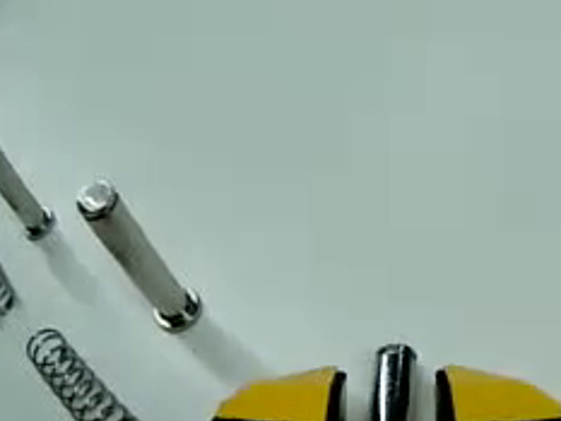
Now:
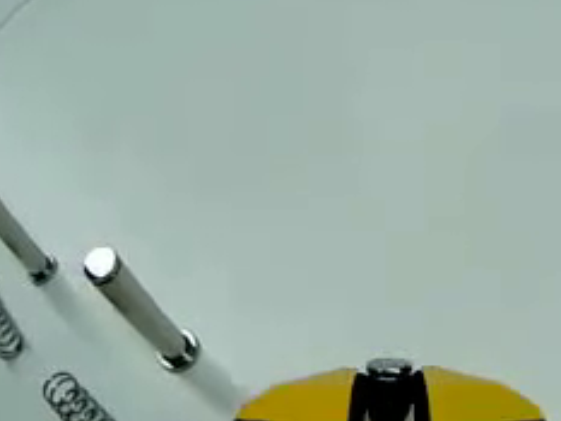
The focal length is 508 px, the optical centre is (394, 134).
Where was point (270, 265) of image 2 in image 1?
[284, 220]
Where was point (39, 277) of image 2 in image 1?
[35, 232]
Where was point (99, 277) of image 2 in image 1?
[94, 212]
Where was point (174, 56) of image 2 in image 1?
[190, 17]
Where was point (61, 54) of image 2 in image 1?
[74, 17]
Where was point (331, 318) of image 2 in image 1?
[348, 276]
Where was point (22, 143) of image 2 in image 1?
[29, 101]
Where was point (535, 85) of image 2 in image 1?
out of view
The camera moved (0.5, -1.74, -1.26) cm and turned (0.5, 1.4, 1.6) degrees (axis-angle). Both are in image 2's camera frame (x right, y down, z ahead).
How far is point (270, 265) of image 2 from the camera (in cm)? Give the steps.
Match in image 1: (284, 220)
Lens distortion: too large to triangulate
Estimated depth ≈ 18.8 cm
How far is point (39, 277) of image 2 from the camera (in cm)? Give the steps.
Match in image 1: (35, 232)
Lens distortion: too large to triangulate
Estimated depth ≈ 18.5 cm
